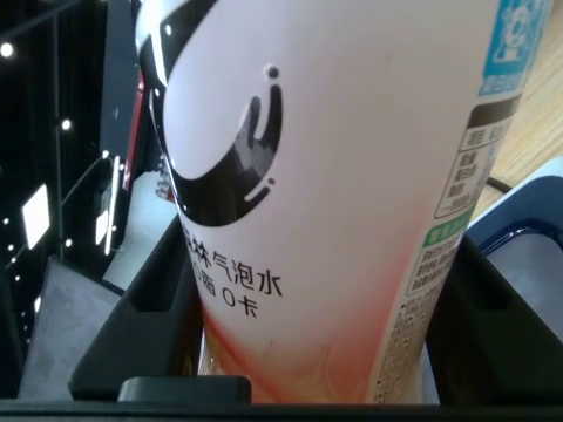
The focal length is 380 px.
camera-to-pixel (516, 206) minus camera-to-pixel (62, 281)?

-548 mm

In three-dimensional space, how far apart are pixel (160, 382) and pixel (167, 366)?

6 mm

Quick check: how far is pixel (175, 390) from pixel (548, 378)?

63 mm

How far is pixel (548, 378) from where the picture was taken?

66 mm

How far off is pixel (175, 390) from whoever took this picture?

63 mm

